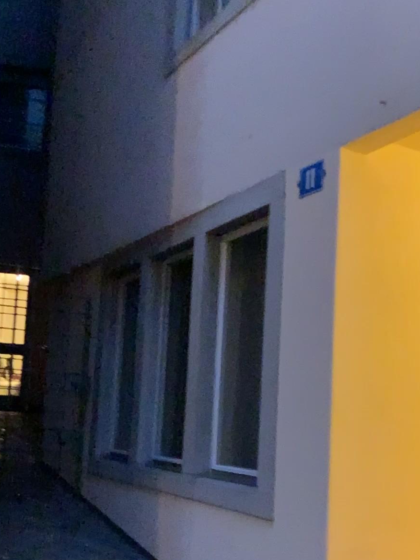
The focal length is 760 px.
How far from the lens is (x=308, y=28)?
4.12m

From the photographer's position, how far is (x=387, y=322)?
3860 millimetres

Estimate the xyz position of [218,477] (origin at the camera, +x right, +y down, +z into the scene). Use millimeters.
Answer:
(52, 1181, 4475)

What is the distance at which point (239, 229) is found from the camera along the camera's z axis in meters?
4.64

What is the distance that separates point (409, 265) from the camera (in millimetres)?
3999

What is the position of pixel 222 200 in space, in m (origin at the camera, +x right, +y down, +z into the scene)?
(0.08, -0.49, 4.76)

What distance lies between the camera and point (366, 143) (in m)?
3.77

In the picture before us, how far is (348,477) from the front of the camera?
357 centimetres

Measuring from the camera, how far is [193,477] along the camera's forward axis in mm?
4691

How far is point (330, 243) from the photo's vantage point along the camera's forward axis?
3.74 metres

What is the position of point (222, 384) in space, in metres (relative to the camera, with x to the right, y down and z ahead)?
(0.08, 0.65, 4.69)

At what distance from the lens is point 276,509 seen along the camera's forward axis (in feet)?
12.3
